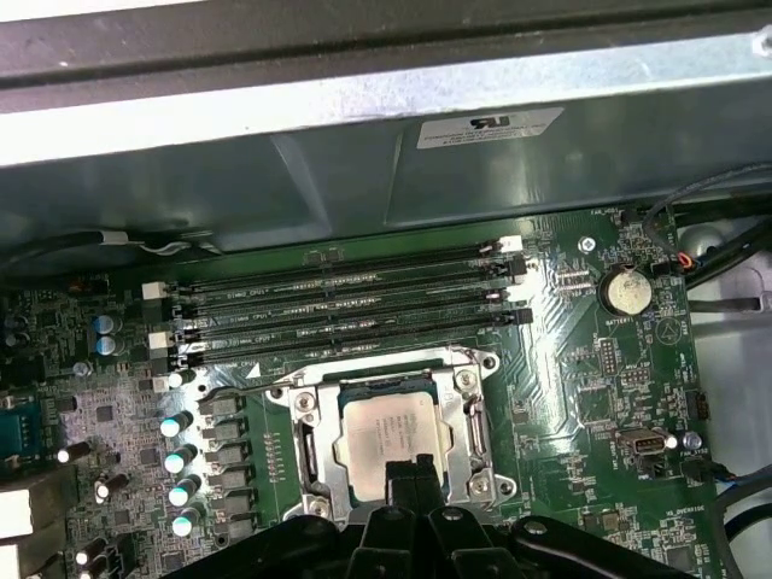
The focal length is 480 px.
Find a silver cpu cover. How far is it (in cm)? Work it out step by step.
Position in the image: (344, 451)
Edge pixels: (294, 449), (487, 425)
Size in pixels = sqrt((487 - 294)^2 + (449 - 425)^2) = 194 px
Physical size: about 8.3 cm
Distance = focal length * physical size / size in pixels = 480 * 8.3 / 194 = 20.5 cm
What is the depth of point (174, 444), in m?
0.206
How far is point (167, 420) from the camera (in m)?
0.199
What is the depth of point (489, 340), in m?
0.214
